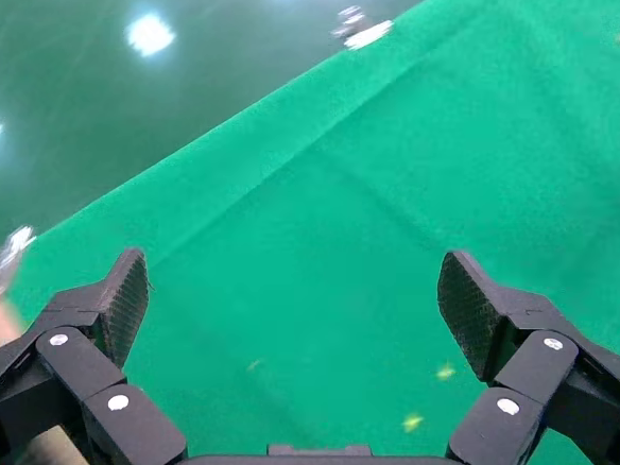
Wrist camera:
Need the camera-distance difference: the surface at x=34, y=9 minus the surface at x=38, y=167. My estimate is 88 millimeters.
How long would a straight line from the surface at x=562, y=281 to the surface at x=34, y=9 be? Roughly 717 millimeters.
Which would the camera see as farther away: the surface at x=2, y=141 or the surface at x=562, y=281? That would be the surface at x=562, y=281.
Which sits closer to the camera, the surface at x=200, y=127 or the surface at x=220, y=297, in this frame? That's the surface at x=220, y=297.
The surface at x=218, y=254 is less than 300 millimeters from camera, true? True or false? false
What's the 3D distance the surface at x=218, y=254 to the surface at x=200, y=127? My estimate is 161 millimeters.
